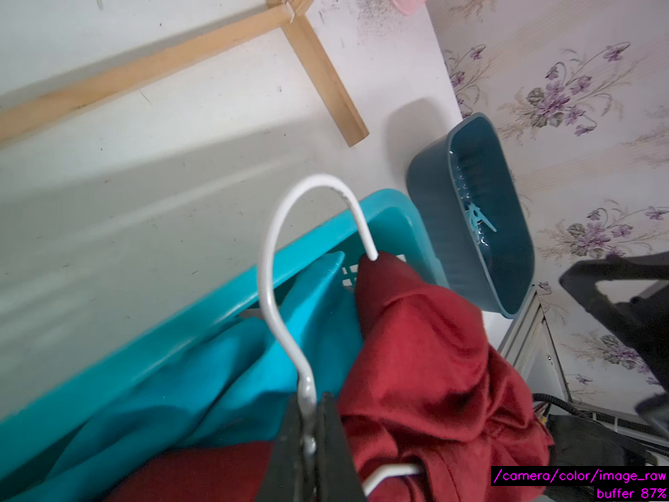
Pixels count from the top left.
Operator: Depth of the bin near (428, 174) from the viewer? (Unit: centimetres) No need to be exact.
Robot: Around 35 cm.
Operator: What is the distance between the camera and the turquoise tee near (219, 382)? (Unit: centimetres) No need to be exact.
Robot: Around 12 cm.
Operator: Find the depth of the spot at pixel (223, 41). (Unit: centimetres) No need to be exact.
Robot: The camera is 22 cm from the spot at pixel (223, 41).
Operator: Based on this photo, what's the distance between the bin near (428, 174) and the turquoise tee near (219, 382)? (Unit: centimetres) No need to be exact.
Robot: Approximately 31 cm.
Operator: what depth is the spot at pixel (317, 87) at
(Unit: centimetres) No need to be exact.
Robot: 30 cm, roughly.
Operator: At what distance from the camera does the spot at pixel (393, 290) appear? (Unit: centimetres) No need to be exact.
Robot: It's 16 cm away.
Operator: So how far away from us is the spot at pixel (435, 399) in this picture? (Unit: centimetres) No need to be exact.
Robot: I'd say 15 cm.
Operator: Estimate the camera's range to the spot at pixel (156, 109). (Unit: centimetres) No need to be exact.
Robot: About 19 cm.
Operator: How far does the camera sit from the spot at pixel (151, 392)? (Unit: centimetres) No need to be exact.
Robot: Somewhere near 11 cm.
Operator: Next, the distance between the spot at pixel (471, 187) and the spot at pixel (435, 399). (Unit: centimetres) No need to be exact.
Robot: That's roughly 39 cm.
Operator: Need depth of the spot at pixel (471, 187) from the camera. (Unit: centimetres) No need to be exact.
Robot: It's 47 cm away.
